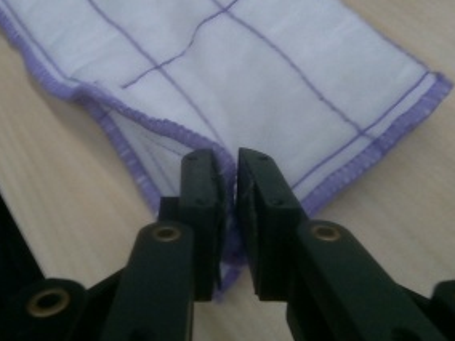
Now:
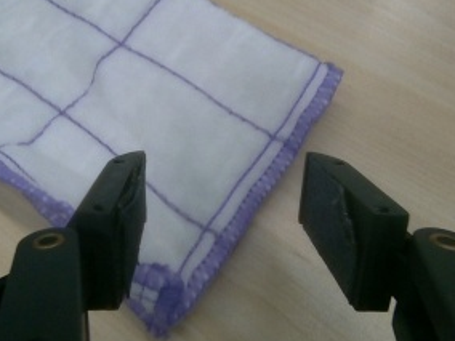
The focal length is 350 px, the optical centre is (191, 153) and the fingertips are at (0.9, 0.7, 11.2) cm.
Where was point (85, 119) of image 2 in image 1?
[179, 77]
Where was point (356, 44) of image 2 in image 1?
out of view
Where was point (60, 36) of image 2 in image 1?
out of view
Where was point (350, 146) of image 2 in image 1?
[443, 162]
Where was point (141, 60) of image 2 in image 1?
[242, 27]
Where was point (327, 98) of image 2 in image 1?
[430, 108]
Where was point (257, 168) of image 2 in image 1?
[338, 159]
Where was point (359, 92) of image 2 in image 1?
out of view
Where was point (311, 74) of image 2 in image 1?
[416, 81]
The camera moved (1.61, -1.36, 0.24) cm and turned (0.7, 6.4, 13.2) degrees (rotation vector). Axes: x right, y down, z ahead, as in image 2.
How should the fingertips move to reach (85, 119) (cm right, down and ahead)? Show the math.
Match in image 1: (179, 77)
Lens distortion: small
Corrected for the turn = (179, 77) rotated by (-0.7, -6.4, -13.2) degrees = (123, 90)
Disparity in x = 123 - 85 = 38 px
Pixels from centre = 123 - 191 = -68 px
Depth = (focal length × move right - pixels from centre × move ahead) / disparity = (350 × 1.61 - (-68) × 0.24) / 38 = (563.5 - (-16.32)) / 38 = 579.82 / 38 = 15.3 cm
Right of the camera = (x - centre x) × depth / focal length = (85 - 191) × 15.3 / 350 = -4.6 cm
Down from the camera = (y - centre y) × depth / focal length = (119 - 153) × 15.3 / 350 = -1.5 cm
Offset = (right, down, depth) - fingertips = (-4.6, -1.5, 15.3) - (0.9, 0.7, 11.2) = (-5.5, -2.2, 4.1) cm
Between the fingers? no
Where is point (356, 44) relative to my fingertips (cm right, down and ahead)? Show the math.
Match in image 1: out of view, so can't triangulate
Depth ≈ 17.1 cm
Right of the camera = (x - centre x) × depth / focal length = (356 - 191) × 17.1 / 350 = 8.1 cm
Down from the camera = (y - centre y) × depth / focal length = (44 - 153) × 17.1 / 350 = -5.3 cm
Offset = (right, down, depth) - fingertips = (8.1, -5.3, 17.1) - (0.9, 0.7, 11.2) = (7.2, -6.0, 5.9) cm
Between the fingers? no
